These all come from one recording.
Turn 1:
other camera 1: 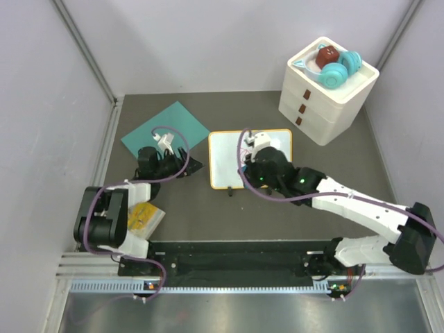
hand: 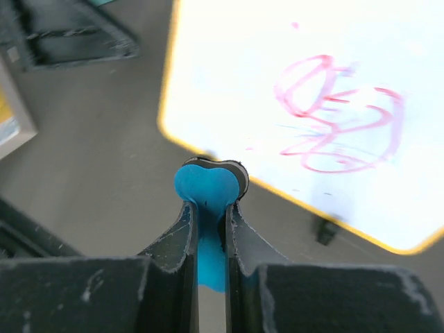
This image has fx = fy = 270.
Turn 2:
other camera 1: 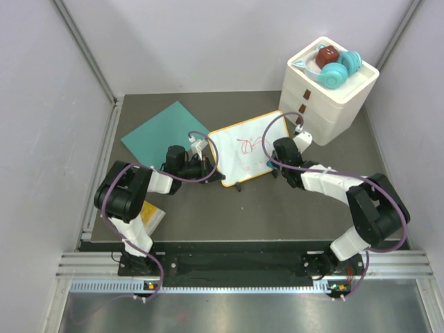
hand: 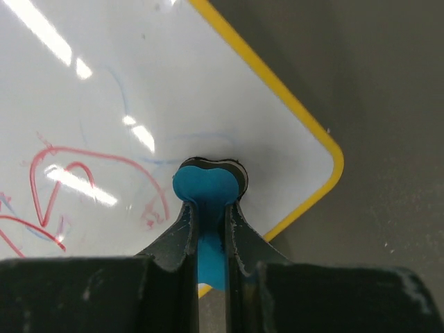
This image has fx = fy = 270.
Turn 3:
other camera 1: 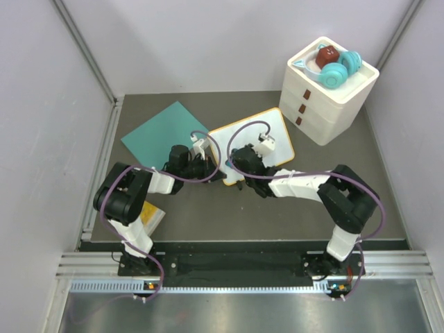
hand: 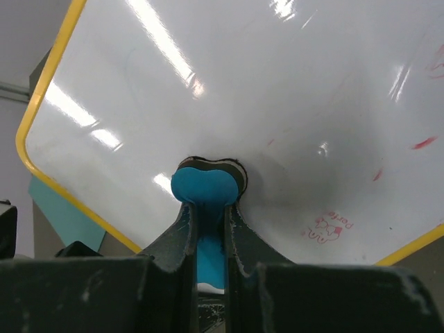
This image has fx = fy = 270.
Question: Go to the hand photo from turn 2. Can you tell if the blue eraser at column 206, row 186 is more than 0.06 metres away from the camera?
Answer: yes

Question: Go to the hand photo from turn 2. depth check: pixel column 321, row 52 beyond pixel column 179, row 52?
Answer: yes

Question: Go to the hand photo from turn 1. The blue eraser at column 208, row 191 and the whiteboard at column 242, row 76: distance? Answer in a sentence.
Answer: The distance separating the blue eraser at column 208, row 191 and the whiteboard at column 242, row 76 is roughly 0.146 metres.

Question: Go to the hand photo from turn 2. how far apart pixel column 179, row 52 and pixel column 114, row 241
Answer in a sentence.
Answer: The straight-line distance between pixel column 179, row 52 and pixel column 114, row 241 is 0.121 metres.

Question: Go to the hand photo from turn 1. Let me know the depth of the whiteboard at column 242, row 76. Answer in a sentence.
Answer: The camera depth at the whiteboard at column 242, row 76 is 0.241 metres.

